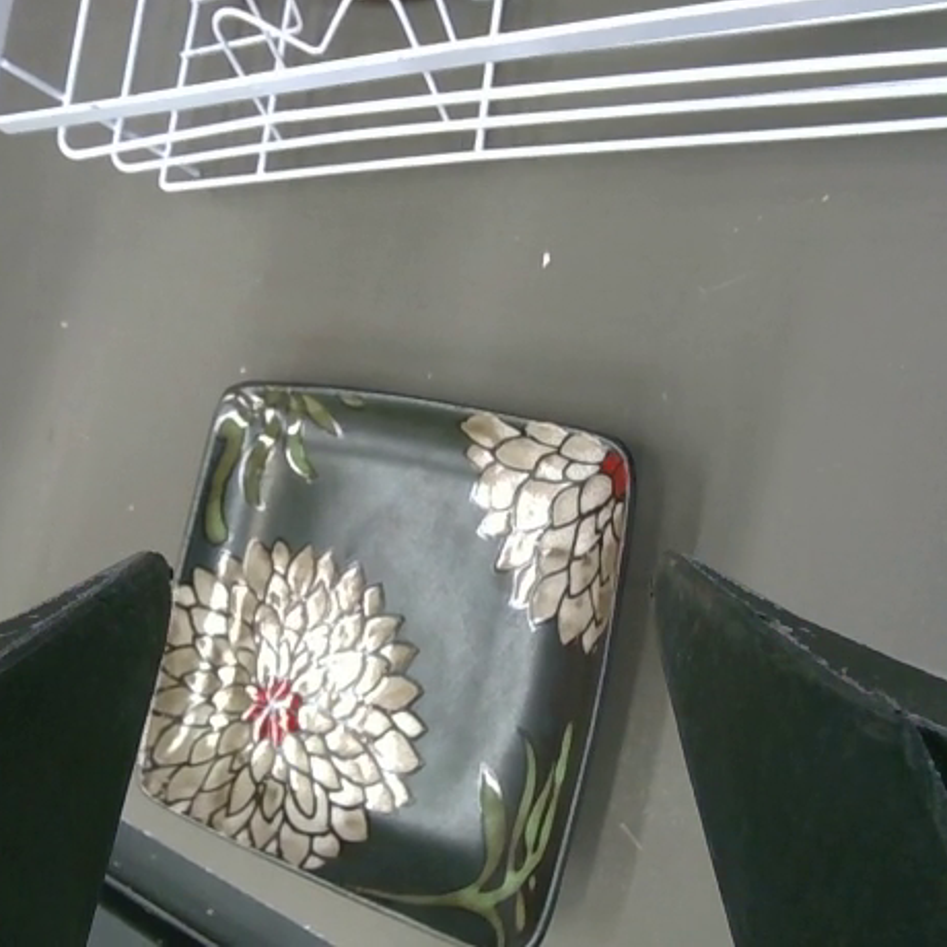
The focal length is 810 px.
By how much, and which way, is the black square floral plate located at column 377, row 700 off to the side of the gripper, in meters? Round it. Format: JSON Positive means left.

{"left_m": 0.02}

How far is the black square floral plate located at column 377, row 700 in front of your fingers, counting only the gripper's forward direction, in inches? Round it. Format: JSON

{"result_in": 2}

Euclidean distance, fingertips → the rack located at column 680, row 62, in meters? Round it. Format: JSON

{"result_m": 0.27}

